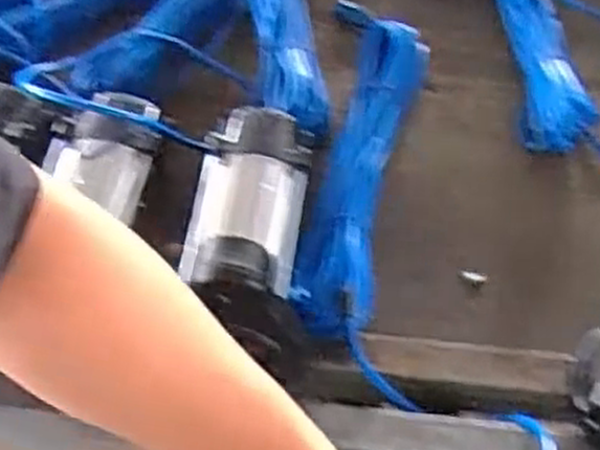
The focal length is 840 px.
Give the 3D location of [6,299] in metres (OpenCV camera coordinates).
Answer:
(-0.147, 0.037, 0.440)

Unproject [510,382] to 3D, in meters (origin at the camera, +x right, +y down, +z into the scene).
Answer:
(0.175, 0.129, 0.692)

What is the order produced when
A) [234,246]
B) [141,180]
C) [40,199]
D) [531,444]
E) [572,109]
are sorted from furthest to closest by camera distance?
[572,109], [141,180], [531,444], [234,246], [40,199]

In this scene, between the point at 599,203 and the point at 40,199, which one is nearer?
the point at 40,199

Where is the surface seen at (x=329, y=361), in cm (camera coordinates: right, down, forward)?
(2.6, 11.2, 70.3)

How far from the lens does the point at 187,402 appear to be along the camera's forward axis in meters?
0.463

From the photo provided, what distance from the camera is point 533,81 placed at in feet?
2.911

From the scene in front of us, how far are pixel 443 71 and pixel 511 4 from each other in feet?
0.380

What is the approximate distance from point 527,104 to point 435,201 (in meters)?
0.160

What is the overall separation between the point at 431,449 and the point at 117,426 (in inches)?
10.81

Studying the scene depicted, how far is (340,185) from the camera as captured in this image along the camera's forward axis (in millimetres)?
775

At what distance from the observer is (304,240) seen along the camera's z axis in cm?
76.3

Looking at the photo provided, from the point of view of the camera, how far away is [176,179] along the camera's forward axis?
0.739m

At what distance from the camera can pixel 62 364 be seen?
0.457 m

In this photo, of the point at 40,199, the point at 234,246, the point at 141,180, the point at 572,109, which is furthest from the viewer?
the point at 572,109

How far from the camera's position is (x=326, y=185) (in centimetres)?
77.4

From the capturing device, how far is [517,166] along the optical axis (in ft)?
2.760

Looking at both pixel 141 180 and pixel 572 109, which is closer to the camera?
pixel 141 180

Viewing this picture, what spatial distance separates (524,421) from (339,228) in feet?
0.743

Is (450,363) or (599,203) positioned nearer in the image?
(450,363)

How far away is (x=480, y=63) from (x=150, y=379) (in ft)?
2.012

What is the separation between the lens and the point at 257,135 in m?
0.732

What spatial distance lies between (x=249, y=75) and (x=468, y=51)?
26.2 centimetres
